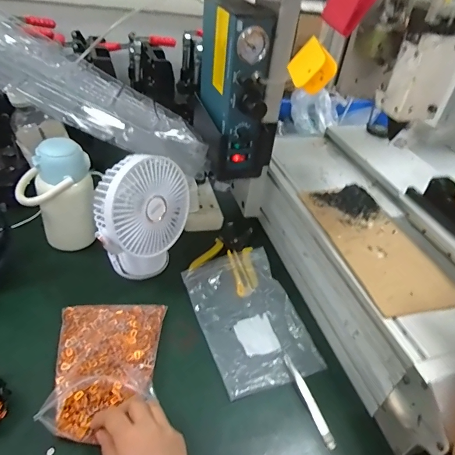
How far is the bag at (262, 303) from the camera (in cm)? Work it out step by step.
Edges: (223, 256), (278, 386)
True size parallel to the image plane ≈ 21.4 cm
Apparent size = √((278 - 223)² + (386 - 256)²) = 141 px
Focal length ≈ 360 px
Distance = focal length · true size / apparent size = 360 · 21.4 / 141 = 54.6 cm
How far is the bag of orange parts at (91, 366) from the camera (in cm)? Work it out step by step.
Edges: (94, 304), (94, 444)
True size parallel to the image plane ≈ 17.4 cm
Apparent size = 444 - 304 = 140 px
Distance = focal length · true size / apparent size = 360 · 17.4 / 140 = 44.7 cm
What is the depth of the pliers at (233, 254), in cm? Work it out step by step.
Edges: (193, 260), (254, 289)
True size parallel to the image plane ≈ 12.2 cm
Apparent size = √((254 - 193)² + (289 - 260)²) = 68 px
Distance = focal length · true size / apparent size = 360 · 12.2 / 68 = 64.6 cm
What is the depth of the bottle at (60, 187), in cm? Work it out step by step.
Edges: (56, 137), (57, 249)
True size parallel to the image plane ≈ 17.9 cm
Apparent size = √((57 - 56)² + (249 - 137)²) = 112 px
Distance = focal length · true size / apparent size = 360 · 17.9 / 112 = 57.5 cm
